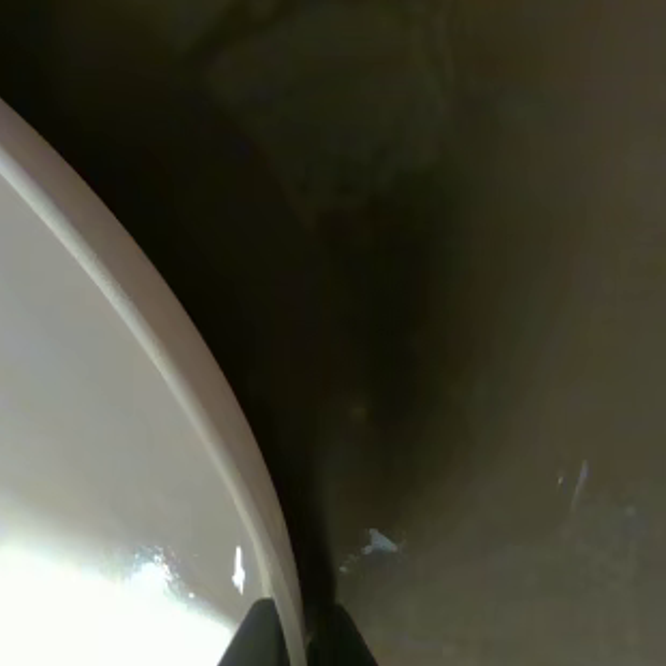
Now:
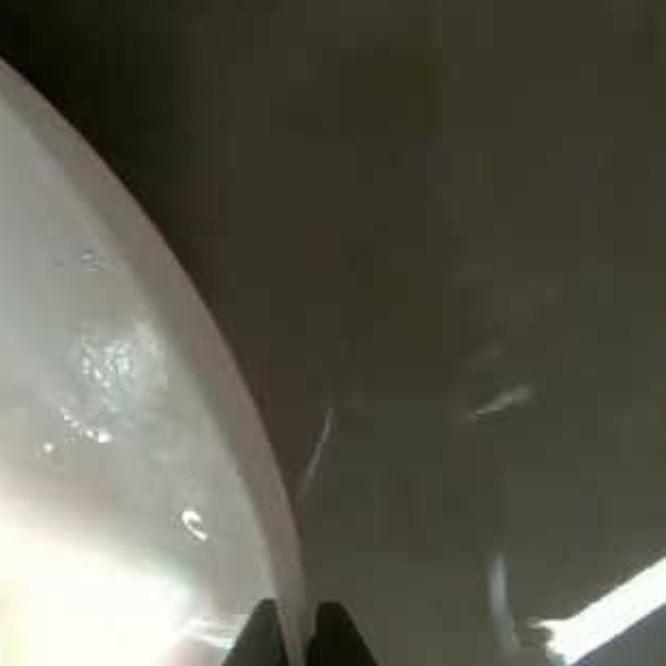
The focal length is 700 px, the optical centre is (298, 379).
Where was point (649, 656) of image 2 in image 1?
out of view
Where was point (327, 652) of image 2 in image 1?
on the gripper
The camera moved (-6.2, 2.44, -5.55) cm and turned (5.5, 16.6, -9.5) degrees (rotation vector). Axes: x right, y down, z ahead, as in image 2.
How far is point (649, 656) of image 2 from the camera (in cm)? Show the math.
In image 1: out of view, so can't triangulate
Depth ≈ 16.4 cm
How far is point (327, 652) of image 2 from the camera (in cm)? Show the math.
In image 1: it moves with the camera, so can't triangulate
Depth ≈ 7.6 cm
